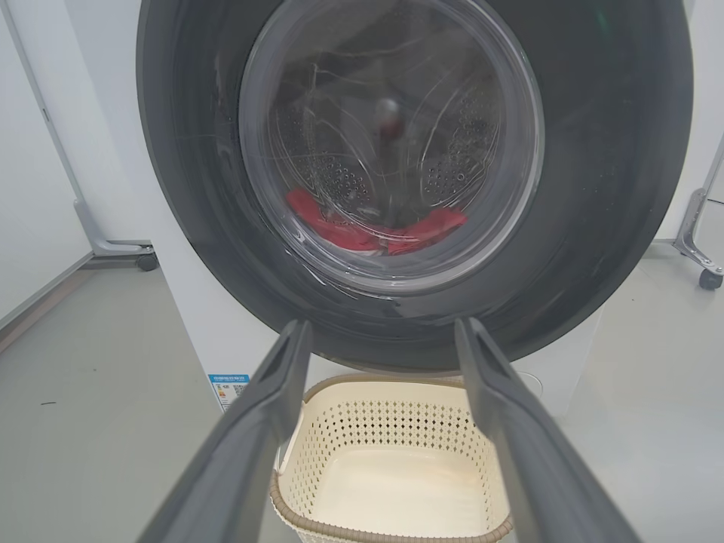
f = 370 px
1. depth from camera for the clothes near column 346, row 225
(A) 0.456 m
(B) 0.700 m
A
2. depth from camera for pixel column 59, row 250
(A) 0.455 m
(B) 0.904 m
B
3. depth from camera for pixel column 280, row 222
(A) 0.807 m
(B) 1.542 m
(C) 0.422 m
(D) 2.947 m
C
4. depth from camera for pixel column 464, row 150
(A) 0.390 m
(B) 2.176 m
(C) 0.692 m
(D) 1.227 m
A
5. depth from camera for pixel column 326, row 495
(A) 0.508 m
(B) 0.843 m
A
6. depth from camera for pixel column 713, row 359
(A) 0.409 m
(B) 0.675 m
B
